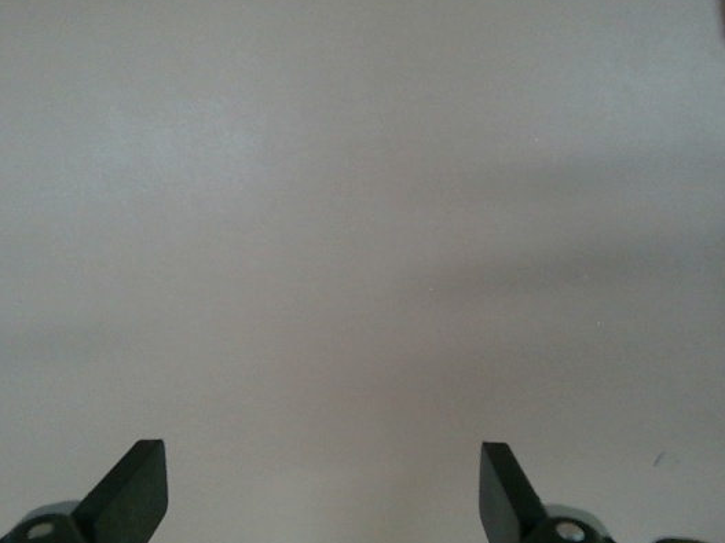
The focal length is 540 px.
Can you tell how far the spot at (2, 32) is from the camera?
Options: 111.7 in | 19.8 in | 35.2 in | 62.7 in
19.8 in
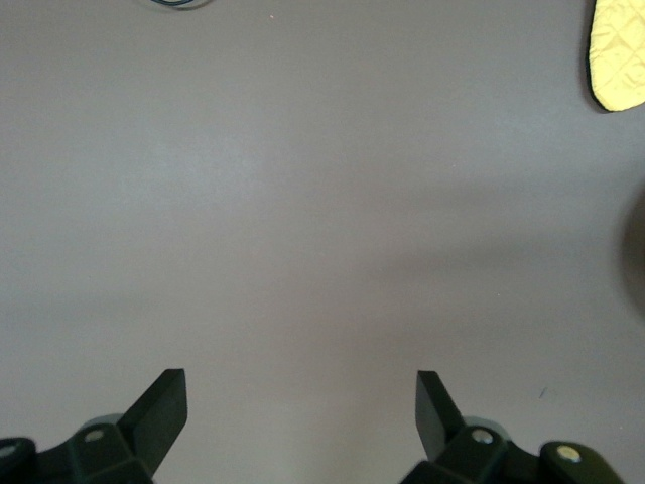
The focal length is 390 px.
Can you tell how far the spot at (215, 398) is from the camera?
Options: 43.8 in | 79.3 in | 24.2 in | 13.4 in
24.2 in
